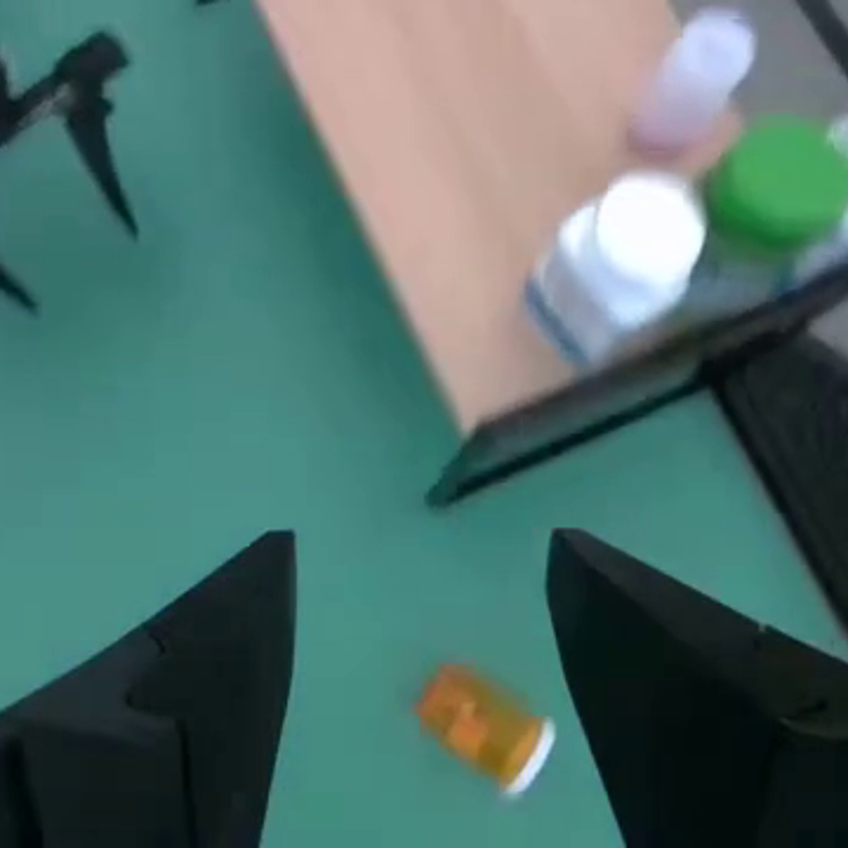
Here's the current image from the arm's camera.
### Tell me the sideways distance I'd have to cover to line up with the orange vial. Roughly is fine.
7 centimeters right

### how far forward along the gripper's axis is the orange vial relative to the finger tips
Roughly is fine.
about 22 centimeters

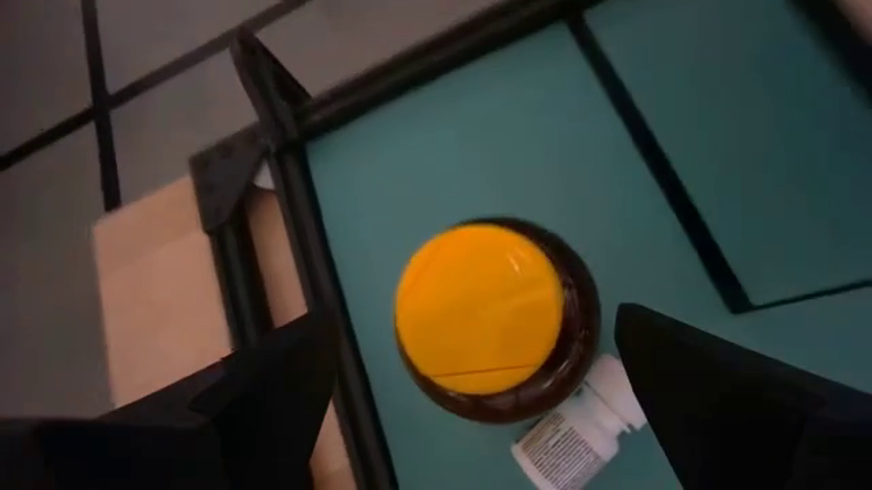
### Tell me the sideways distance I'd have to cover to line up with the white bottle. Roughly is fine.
5 centimeters right

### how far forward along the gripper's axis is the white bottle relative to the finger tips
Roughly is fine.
about 6 centimeters

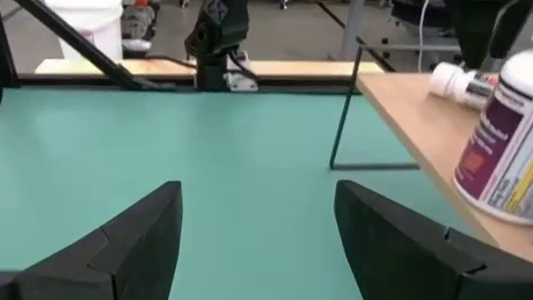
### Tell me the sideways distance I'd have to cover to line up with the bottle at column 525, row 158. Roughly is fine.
17 centimeters right

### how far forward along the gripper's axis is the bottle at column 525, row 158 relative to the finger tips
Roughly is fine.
about 11 centimeters

